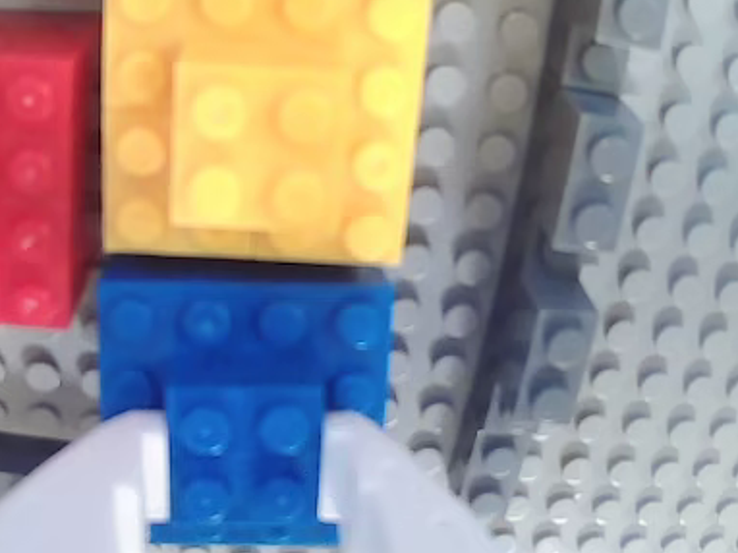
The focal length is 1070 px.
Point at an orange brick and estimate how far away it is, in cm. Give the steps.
Location: (263, 89)
Edges: (103, 101), (417, 116)
Apparent span = sqrt((417 - 103)^2 + (116 - 101)^2) = 314 px
Real span ≈ 3.2 cm
Distance from the camera = focal length * real span / apparent span = 1070 * 3.2 / 314 = 10.9 cm
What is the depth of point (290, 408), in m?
0.111
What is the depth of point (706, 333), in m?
0.139
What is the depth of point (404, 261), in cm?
13.8
